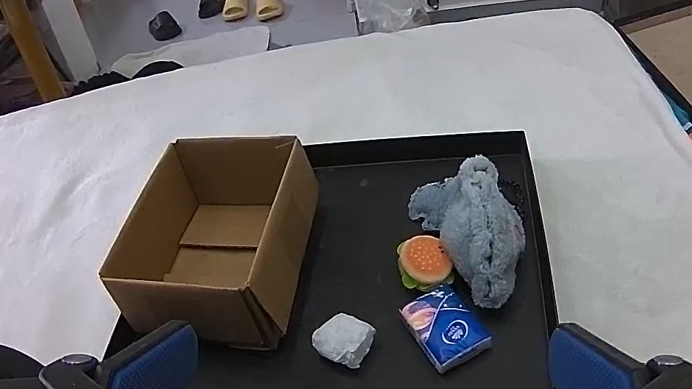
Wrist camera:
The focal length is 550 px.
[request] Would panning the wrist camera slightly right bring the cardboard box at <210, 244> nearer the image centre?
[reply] no
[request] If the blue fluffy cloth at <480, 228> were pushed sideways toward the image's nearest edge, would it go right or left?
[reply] right
